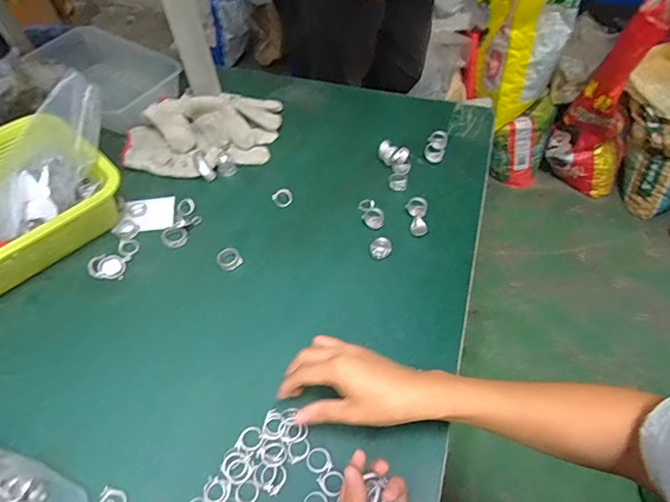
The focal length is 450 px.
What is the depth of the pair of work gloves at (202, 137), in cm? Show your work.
Opposite edges: (128, 131), (276, 140)
True span: about 21.1 cm
Apparent span = sqrt((276 - 128)^2 + (140 - 131)^2) = 148 px
Depth = focal length * true span / apparent span = 450 * 21.1 / 148 = 64.2 cm
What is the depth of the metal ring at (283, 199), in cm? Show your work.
Opposite edges: (271, 198), (293, 198)
True span: about 3.0 cm
Apparent span = 293 - 271 = 22 px
Depth = focal length * true span / apparent span = 450 * 3.0 / 22 = 61.4 cm
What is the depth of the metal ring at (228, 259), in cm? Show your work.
Opposite edges: (218, 266), (239, 252)
True span: about 3.0 cm
Apparent span = sqrt((239 - 218)^2 + (266 - 252)^2) = 25 px
Depth = focal length * true span / apparent span = 450 * 3.0 / 25 = 54.0 cm
